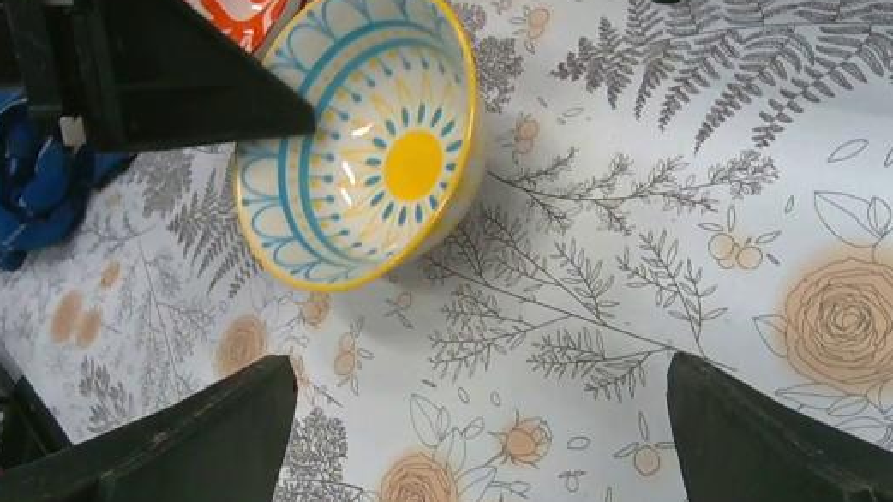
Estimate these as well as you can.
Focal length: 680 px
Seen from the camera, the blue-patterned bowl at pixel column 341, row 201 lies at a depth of 29.7 cm.
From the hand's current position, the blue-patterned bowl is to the left.
